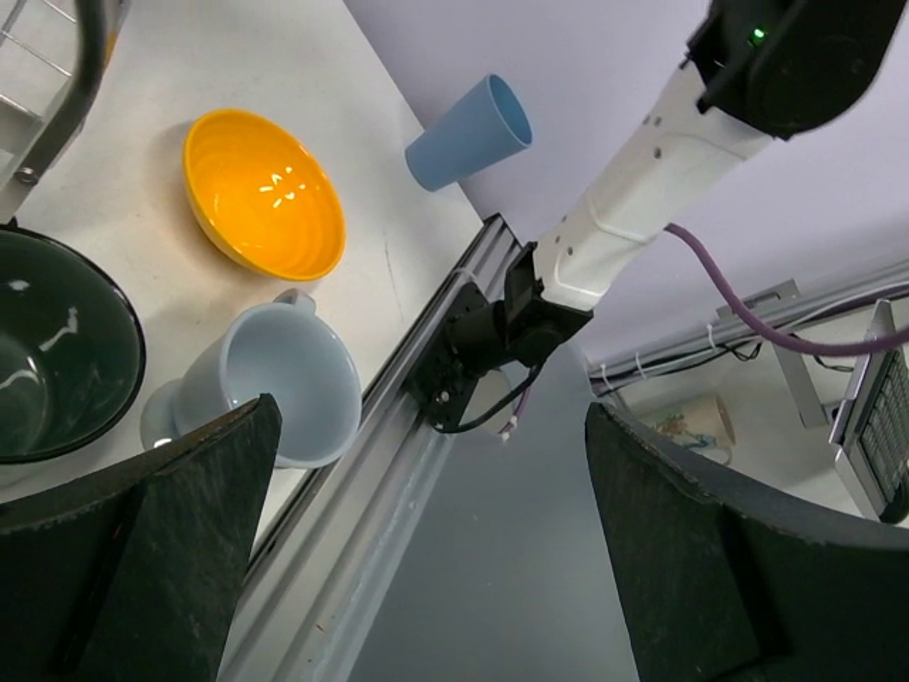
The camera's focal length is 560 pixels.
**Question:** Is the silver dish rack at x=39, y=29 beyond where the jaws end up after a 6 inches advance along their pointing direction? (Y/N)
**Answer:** Y

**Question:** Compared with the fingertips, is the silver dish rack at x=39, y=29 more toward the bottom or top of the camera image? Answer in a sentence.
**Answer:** The silver dish rack at x=39, y=29 is closer to the top edge than the fingertips.

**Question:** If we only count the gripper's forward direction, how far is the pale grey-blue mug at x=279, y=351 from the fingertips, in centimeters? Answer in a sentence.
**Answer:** For the fingertips to be even with the pale grey-blue mug at x=279, y=351, the arm must advance 11.2 centimeters.

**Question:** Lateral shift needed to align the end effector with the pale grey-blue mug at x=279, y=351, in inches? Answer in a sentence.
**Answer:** To be in line with the pale grey-blue mug at x=279, y=351, the fingertips should slide 3.6 inches to the left.

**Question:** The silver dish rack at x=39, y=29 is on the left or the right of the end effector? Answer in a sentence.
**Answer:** From the hand's current position, the silver dish rack at x=39, y=29 is to the left.

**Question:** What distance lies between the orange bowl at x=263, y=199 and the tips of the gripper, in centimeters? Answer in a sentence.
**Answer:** The distance separating the orange bowl at x=263, y=199 from the fingertips is 32.0 centimeters.

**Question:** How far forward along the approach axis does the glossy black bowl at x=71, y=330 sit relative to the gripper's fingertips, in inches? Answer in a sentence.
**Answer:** For the fingertips to be even with the glossy black bowl at x=71, y=330, the arm must advance 2.9 inches.

